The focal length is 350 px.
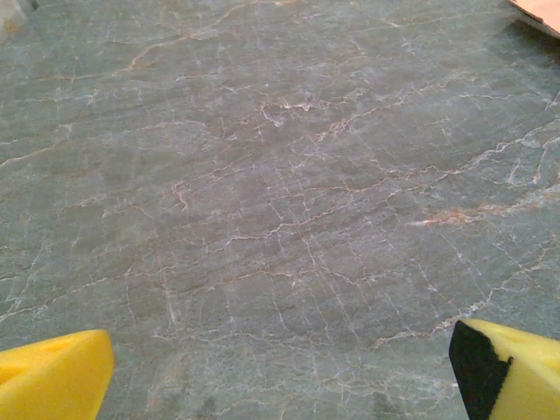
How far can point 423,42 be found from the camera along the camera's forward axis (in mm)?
285

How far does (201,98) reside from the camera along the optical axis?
262 mm

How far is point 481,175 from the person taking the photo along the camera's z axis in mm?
201

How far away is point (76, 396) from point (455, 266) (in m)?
0.163

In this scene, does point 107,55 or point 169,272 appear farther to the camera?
point 107,55

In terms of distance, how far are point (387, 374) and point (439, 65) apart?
23.4 centimetres

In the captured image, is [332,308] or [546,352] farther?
[332,308]

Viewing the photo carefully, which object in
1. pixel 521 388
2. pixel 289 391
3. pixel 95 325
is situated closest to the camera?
pixel 521 388

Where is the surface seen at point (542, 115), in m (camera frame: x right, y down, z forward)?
(0.177, -0.063, 0.226)

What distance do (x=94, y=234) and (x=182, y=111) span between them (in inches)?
4.36

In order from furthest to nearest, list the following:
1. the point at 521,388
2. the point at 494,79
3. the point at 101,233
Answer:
the point at 494,79
the point at 101,233
the point at 521,388

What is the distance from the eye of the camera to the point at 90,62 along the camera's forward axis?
0.304 meters

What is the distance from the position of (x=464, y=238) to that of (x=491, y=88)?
136 millimetres

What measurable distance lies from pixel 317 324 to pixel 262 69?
0.208m

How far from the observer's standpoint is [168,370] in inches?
5.93

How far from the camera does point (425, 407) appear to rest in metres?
0.136

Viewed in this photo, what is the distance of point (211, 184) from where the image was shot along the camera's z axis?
21.1cm

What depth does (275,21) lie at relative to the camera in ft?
1.059

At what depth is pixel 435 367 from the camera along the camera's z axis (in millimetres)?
144

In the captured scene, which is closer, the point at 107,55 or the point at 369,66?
the point at 369,66

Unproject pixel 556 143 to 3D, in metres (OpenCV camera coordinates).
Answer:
(0.174, -0.042, 0.212)

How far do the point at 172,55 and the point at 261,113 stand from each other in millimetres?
117

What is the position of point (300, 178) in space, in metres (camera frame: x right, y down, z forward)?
(0.015, -0.020, 0.209)
